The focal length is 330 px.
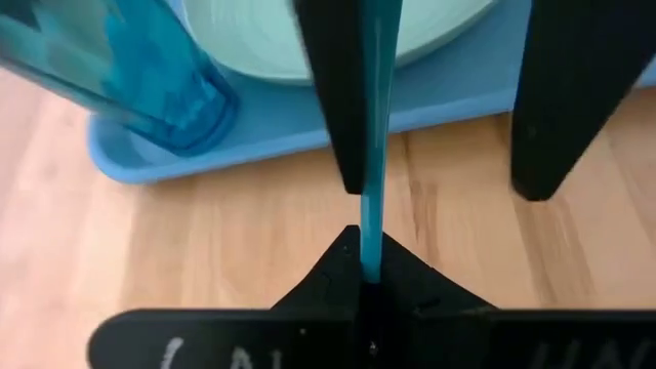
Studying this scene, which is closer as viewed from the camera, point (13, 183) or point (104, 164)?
point (104, 164)

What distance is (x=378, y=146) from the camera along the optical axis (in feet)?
0.229

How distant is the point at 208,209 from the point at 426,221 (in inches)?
5.29

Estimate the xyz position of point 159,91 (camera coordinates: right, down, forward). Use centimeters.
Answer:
(-9.3, -5.3, 18.0)

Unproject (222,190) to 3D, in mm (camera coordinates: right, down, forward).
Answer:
(-70, 1, 215)

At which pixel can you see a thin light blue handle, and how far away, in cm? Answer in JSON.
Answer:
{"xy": [376, 133], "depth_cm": 6.8}

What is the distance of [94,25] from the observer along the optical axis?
0.468ft

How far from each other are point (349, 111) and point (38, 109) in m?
0.390

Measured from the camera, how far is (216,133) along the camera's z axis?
0.221 meters

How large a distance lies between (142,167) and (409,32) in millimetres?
192

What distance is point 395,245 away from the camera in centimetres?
8.9

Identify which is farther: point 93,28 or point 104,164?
point 104,164

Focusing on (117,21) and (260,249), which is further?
(260,249)

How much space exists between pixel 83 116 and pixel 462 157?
317 mm

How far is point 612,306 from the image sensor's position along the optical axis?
13.3cm

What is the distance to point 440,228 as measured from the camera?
16.5 centimetres

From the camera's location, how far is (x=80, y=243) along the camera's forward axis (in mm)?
237

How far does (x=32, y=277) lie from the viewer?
23.9 cm
